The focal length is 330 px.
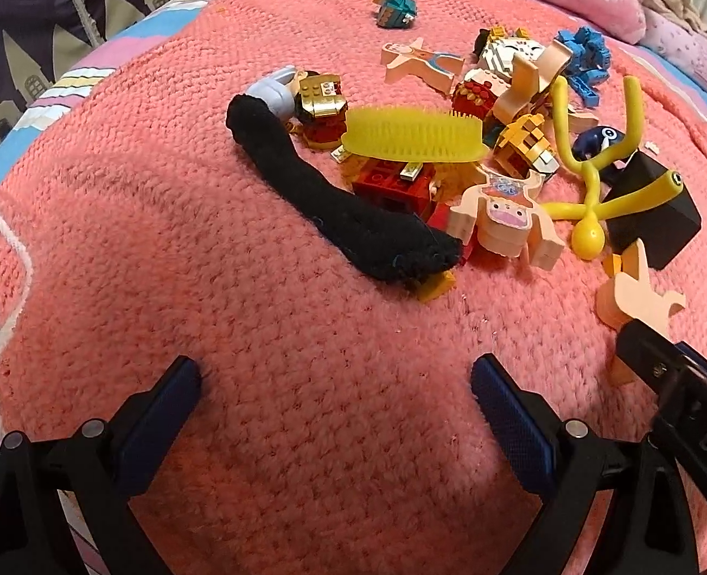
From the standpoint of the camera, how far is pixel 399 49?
0.21 metres

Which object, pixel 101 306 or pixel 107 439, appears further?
pixel 101 306

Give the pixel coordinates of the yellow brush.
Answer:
(413, 137)

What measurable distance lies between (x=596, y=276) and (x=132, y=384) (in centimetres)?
21.8

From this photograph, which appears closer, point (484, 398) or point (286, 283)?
point (484, 398)

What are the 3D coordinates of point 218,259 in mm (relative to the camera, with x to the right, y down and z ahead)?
(-56, -11, 131)

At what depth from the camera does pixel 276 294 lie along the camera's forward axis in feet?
0.41

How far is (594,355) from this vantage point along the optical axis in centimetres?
12.1

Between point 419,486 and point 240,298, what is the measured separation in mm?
93

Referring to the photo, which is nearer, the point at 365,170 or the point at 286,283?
the point at 286,283

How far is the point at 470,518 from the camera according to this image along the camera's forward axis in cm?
8.7

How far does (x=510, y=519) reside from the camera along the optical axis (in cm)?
8.6

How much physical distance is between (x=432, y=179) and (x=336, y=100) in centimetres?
7.1

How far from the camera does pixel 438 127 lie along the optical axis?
0.490ft

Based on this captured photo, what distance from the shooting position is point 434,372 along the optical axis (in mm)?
114

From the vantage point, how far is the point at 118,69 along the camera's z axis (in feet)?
0.65

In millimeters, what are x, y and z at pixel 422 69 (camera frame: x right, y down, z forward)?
(54, -161, 209)

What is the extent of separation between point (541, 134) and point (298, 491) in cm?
19.3
